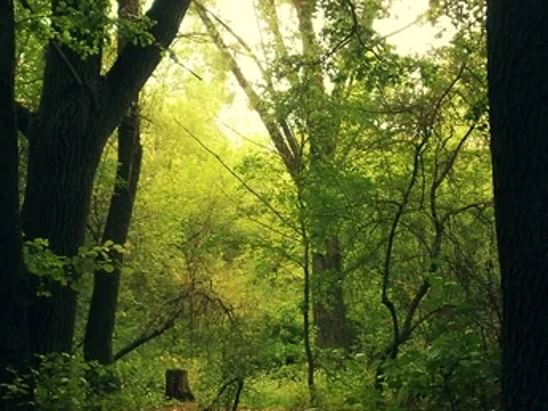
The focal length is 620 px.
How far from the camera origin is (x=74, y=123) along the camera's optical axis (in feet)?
18.6

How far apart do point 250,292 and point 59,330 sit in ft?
25.0

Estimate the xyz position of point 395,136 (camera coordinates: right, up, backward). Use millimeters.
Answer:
(1529, 866, -7996)

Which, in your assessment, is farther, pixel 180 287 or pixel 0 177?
pixel 180 287

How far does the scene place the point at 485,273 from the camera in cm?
644

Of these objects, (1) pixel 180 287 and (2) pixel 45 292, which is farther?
(1) pixel 180 287

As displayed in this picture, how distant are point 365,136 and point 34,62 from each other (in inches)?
195

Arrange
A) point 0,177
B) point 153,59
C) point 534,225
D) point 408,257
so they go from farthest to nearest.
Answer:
point 408,257 > point 153,59 > point 0,177 > point 534,225

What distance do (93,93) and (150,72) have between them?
2.67 ft

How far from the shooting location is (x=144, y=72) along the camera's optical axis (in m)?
6.25

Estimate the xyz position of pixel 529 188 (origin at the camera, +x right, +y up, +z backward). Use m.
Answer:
(1.22, 0.08, -3.05)

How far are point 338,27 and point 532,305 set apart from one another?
3.70 m

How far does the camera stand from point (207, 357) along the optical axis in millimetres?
10084

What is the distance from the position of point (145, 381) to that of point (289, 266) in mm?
4566

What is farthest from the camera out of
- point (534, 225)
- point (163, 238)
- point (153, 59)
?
point (163, 238)

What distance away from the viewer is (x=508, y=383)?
3022 mm

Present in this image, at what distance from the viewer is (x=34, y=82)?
854 centimetres

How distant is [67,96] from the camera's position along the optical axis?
5.69 m

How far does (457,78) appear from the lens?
6.53 m

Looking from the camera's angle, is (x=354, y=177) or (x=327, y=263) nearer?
(x=354, y=177)

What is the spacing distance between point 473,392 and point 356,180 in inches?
221

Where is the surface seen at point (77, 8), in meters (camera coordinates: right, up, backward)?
(-1.62, 1.61, -5.14)

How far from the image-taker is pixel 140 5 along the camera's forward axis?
1090 centimetres
